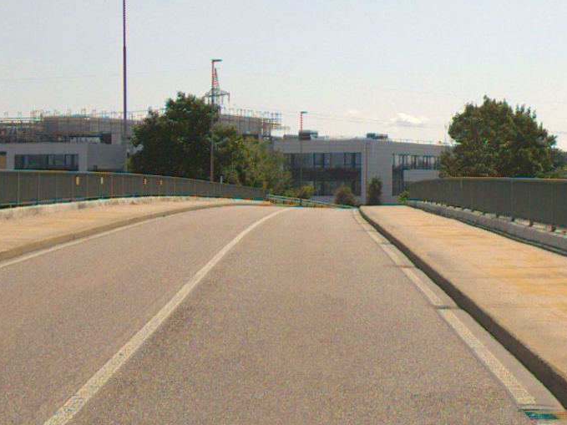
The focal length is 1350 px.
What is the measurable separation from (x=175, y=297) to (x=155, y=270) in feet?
12.7

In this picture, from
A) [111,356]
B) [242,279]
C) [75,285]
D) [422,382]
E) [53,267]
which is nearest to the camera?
[422,382]

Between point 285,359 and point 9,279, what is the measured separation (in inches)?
304

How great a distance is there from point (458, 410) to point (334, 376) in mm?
1533

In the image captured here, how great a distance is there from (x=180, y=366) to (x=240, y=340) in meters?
1.48

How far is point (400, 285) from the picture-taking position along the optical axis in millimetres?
17206

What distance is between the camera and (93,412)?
327 inches

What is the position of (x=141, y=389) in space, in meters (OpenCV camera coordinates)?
(-0.95, 1.14, 9.28)

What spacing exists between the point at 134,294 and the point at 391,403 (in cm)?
736

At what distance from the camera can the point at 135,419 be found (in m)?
8.16

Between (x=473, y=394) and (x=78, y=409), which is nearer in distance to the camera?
(x=78, y=409)

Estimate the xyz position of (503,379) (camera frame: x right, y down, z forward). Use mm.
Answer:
(1607, 1161, 9809)

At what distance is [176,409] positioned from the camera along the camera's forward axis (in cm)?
856

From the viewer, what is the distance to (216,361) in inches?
415

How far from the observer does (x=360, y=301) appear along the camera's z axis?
15120 millimetres

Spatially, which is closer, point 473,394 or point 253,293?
point 473,394

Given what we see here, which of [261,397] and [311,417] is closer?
[311,417]

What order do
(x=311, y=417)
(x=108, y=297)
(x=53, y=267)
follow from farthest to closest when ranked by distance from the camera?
(x=53, y=267) → (x=108, y=297) → (x=311, y=417)

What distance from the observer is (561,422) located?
8.18 metres

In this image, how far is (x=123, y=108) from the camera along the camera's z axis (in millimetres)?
55166

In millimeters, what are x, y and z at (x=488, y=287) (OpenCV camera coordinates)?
(2340, 817, 15335)

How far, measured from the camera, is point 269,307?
47.4 ft

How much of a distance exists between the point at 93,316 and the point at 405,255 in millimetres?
9966
